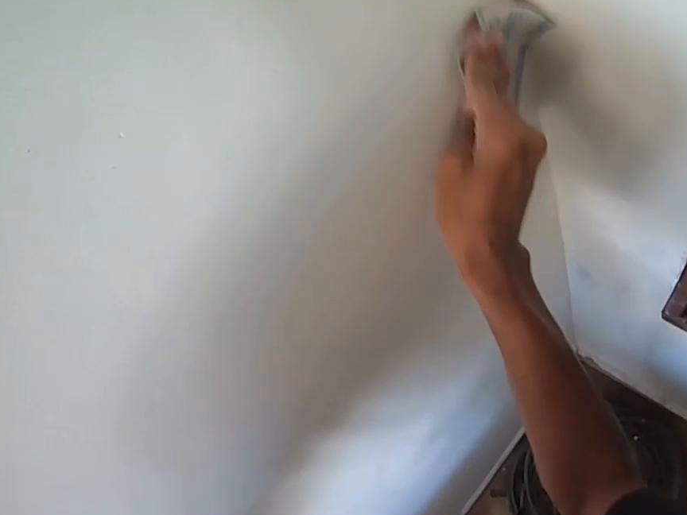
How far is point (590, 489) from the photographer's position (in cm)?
31.3

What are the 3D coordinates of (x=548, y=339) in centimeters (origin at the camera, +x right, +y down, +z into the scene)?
(14.0, 5.6, 31.3)

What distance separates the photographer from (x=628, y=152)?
1.252 feet

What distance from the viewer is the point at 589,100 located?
355 millimetres

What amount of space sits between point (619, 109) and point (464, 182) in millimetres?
167

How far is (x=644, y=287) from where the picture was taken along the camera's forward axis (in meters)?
0.622

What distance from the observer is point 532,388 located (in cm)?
32.3

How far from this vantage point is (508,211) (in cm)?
30.0

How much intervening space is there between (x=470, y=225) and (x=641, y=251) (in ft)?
1.199

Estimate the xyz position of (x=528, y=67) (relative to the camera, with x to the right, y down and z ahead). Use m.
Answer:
(0.151, -0.163, 0.370)

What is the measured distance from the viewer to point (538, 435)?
0.333m

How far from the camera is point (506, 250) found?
309 mm

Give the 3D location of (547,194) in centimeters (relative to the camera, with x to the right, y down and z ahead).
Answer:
(25.1, -8.1, 57.1)

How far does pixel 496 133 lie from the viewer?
28.1 centimetres
